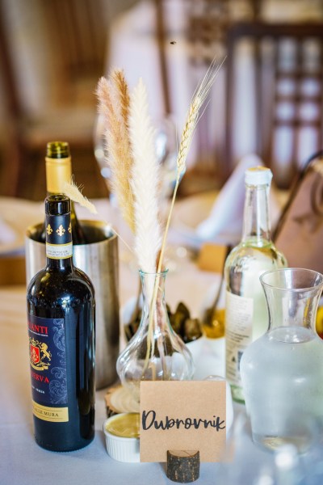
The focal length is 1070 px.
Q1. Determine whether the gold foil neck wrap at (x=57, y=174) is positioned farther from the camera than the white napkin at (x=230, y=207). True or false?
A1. false

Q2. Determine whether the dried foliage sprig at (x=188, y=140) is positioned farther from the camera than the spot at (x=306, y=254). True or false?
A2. false

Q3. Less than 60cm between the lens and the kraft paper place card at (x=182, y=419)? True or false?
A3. false

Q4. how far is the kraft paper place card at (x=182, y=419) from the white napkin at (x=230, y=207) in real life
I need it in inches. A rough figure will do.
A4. 32in

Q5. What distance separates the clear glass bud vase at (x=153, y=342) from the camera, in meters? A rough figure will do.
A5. 1.36m

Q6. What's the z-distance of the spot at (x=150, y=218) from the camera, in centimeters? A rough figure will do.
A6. 129cm

